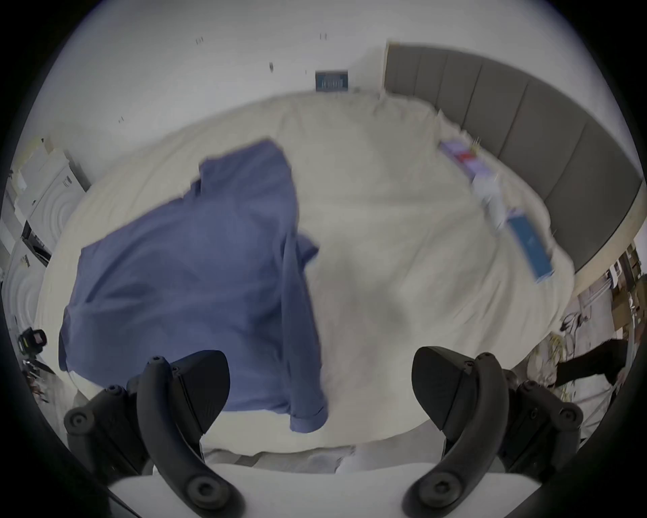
Operator: what depth is pixel (x=250, y=312) at
[A] 12.2 cm [B] 29.8 cm [C] 46.6 cm [D] 19.1 cm
Robot: D
Operator: Compute the depth difference, pixel (x=258, y=161) minus pixel (x=297, y=271).
[A] 11.1 cm [B] 5.2 cm [C] 2.5 cm
Robot: A
Operator: What is the direct line distance between pixel (x=312, y=117) and pixel (x=297, y=271)?
[A] 29.6 cm [B] 48.8 cm
Robot: B
Operator: please estimate depth for pixel (x=312, y=117)
[A] 77.4 cm [B] 45.4 cm [C] 132.2 cm [D] 225.8 cm
Robot: B
Operator: Find the real distance, not the image one, between pixel (x=378, y=408) and pixel (x=250, y=312).
[A] 16.2 cm [B] 8.2 cm
Robot: A
Operator: How distant is pixel (x=397, y=246) from pixel (x=434, y=250)?
[A] 2.5 cm [B] 5.1 cm
Robot: B
Operator: In this picture, how far from the camera is pixel (x=397, y=246)?
[A] 22.7 cm [B] 47.8 cm
Robot: A
Operator: Say the depth of pixel (x=434, y=250).
[A] 13.7 cm [B] 22.2 cm
Robot: B
